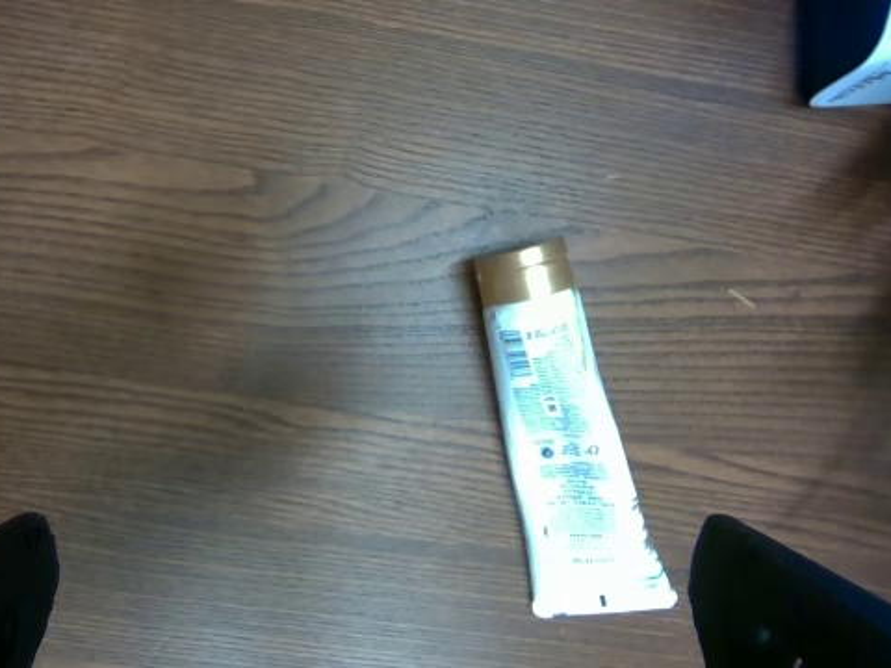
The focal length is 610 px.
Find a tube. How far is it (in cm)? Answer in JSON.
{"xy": [598, 574], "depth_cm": 31.8}
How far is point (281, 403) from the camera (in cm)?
33.5
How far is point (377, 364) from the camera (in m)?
0.34
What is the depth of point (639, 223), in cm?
34.5
